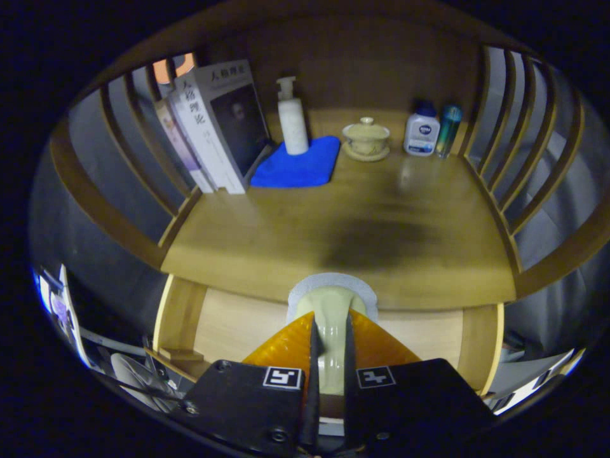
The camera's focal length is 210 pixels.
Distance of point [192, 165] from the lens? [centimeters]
approx. 29.7 cm
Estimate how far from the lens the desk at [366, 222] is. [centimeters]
approx. 25.9 cm
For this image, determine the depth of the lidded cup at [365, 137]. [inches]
approx. 11.7 in
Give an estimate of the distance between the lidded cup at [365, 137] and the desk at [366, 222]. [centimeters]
approx. 17.2 cm
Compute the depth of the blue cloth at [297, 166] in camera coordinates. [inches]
approx. 13.2 in
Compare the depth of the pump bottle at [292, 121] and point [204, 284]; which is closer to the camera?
point [204, 284]
